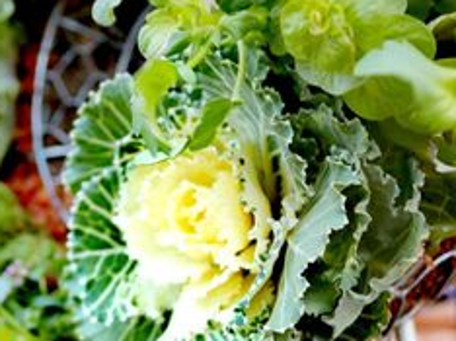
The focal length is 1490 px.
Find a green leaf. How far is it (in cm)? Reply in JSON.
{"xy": [310, 240], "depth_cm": 75.0}
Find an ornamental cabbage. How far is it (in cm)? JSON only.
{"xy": [232, 244], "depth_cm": 81.1}
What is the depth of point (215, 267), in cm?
82.8
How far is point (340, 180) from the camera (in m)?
0.748
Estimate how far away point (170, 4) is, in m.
0.754
